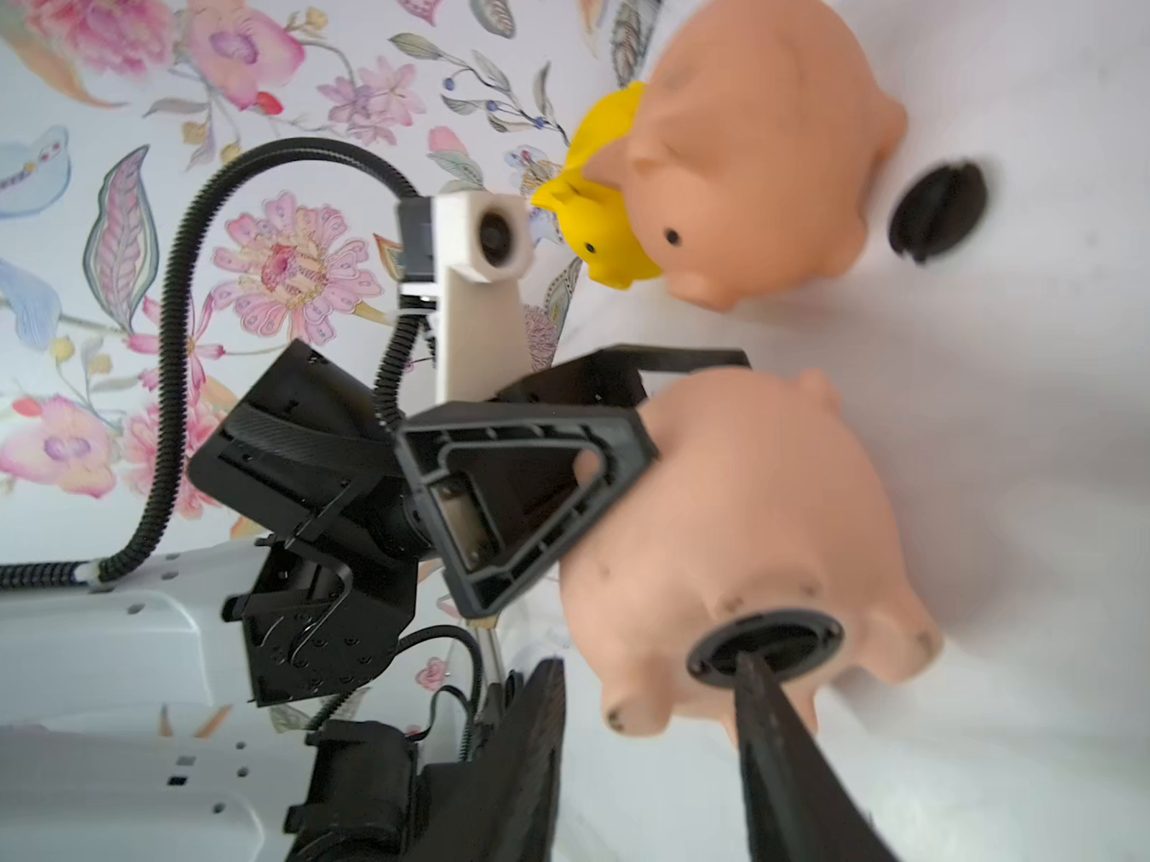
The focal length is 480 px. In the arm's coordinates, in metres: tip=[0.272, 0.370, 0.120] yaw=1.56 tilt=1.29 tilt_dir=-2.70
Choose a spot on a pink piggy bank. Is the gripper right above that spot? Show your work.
Pink piggy bank: at (769, 127)
Going straight down, the gripper lands at: (943, 712)
Gap right in the image ≈ 0.038 m (as if seen from straight overhead; perspective puts the point's pixel left of the landing spot)
Gap up in the image ≈ 0.159 m
Image right, in the arm's axes = (cos(yaw), sin(yaw)) = (cos(1.56), sin(1.56)) = (0.011, 1.000)
Image up, in the arm's axes = (-sin(yaw), cos(yaw)) = (-1.000, 0.011)
Move = gap right × image right + gap up × image up = 0.038 × (0.011, 1.000) + 0.159 × (-1.000, 0.011) = (-0.159, 0.040) m
Target = tip + move = (0.272, 0.370) + (-0.159, 0.040) = (0.113, 0.410) m
Distance to move = √((-0.159)² + 0.040²) = 0.164 m
Lined up (within 0.02 m)? 0.164 ≥ 0.02, so no
